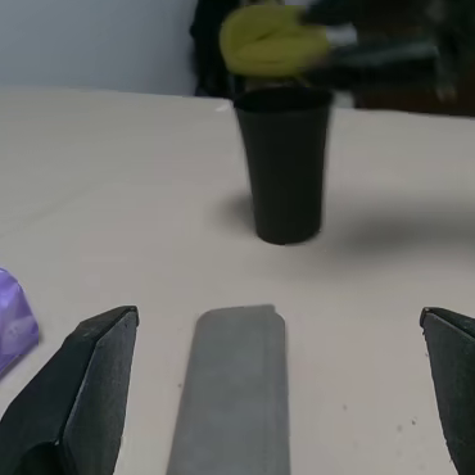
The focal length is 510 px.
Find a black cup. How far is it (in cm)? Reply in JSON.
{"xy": [283, 163], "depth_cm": 38.6}
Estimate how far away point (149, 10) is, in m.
2.024
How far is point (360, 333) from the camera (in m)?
0.334
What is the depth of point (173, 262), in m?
0.429
